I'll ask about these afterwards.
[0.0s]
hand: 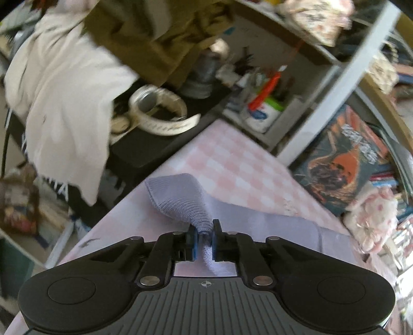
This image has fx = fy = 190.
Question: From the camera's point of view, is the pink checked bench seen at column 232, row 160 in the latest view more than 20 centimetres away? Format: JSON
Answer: {"estimate": true}

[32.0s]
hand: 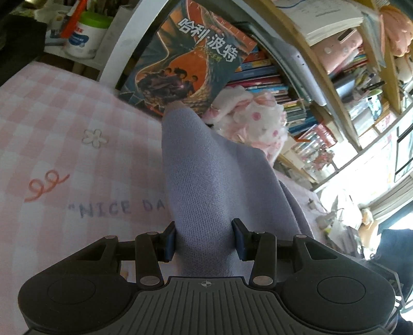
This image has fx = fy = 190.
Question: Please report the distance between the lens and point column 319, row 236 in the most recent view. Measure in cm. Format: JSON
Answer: {"estimate_cm": 58.6}

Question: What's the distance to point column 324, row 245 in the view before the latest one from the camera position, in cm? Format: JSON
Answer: {"estimate_cm": 28.2}

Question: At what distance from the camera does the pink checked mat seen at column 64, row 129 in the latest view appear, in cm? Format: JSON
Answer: {"estimate_cm": 20.8}

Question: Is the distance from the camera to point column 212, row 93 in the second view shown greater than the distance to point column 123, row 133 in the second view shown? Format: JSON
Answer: {"estimate": true}

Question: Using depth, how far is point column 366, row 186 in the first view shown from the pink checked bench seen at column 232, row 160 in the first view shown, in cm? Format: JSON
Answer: {"estimate_cm": 41.0}

